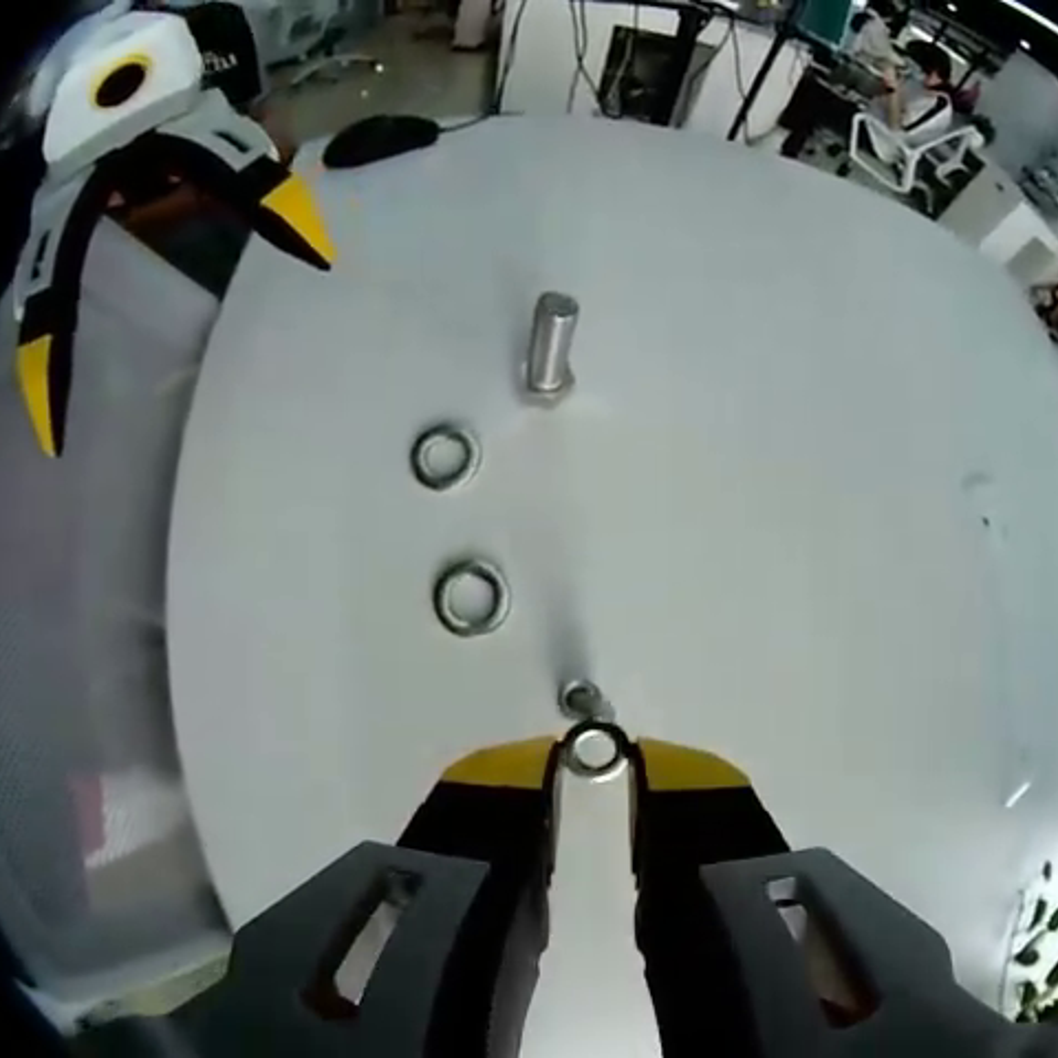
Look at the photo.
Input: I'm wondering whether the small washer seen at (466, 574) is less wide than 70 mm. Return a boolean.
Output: True
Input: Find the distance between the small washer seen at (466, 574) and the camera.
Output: 211 mm.
